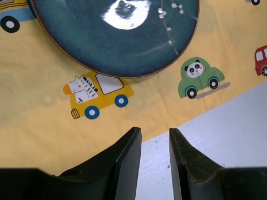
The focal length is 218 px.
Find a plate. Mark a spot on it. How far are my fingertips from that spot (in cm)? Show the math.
Where the fingertips would meet: pixel (153, 131), depth: about 14.9 cm
Plate: pixel (111, 22), depth: about 28.2 cm
Forward = object depth - fingertip depth = 28.2 - 14.9 = 13.3 cm
Right of the fingertips: about -6.0 cm
Down from the fingertips: about -12.9 cm
Distance = sqrt(forward^2 + right^2 + down^2) = sqrt(13.3^2 + (-6.0)^2 + (-12.9)^2) = 19.5 cm
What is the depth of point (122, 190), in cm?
8.5
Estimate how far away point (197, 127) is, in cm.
35.6
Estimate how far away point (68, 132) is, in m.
0.278
